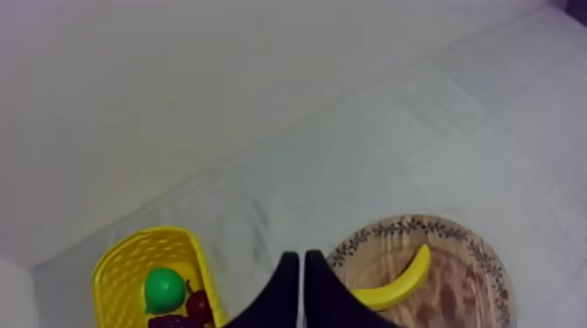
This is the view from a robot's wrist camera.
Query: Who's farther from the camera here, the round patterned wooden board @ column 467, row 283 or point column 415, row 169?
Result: Point column 415, row 169.
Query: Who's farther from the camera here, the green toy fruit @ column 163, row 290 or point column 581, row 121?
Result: Point column 581, row 121.
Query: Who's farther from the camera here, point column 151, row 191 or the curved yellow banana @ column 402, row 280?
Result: Point column 151, row 191.
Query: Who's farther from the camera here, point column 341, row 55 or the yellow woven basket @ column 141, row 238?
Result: Point column 341, row 55.
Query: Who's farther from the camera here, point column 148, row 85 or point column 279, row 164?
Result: Point column 279, row 164.
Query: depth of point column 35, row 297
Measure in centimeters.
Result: About 50.9 cm.
